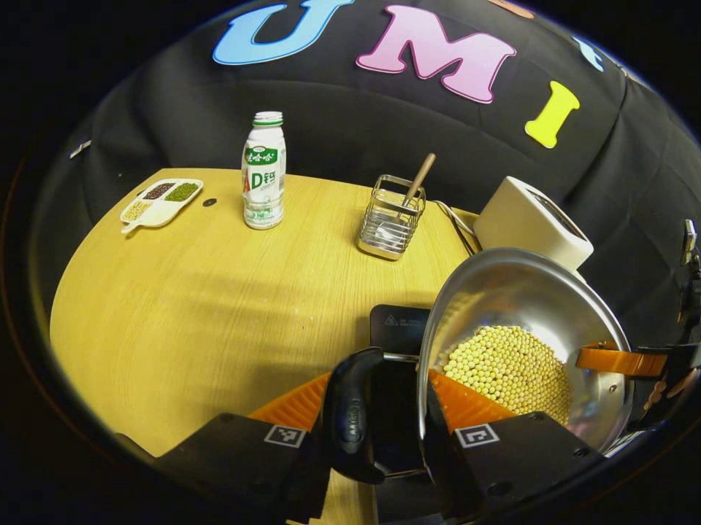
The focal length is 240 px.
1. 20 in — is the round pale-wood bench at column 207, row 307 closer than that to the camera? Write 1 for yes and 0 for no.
1
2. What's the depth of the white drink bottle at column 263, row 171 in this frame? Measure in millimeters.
Estimated at 277 mm.
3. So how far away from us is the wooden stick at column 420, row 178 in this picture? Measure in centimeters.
It's 33.6 cm away.
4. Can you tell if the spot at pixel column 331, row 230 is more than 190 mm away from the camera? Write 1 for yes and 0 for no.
1
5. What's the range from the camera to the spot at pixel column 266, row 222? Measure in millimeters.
346 mm, roughly.
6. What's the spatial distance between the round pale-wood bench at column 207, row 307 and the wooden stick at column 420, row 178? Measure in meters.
Looks like 0.365 m.
